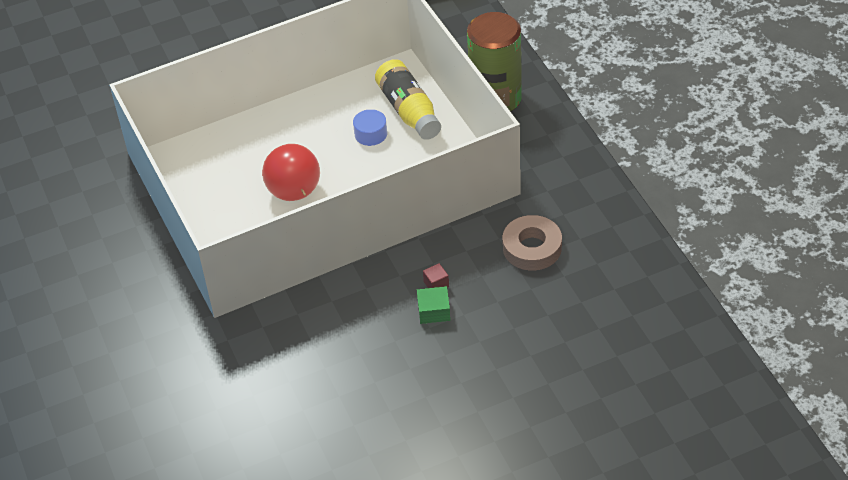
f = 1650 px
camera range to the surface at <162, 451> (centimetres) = 178
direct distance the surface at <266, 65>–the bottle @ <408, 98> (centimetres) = 19
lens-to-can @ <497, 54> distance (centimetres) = 200
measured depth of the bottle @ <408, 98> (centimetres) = 205
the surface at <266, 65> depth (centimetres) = 207
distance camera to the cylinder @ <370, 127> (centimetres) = 205
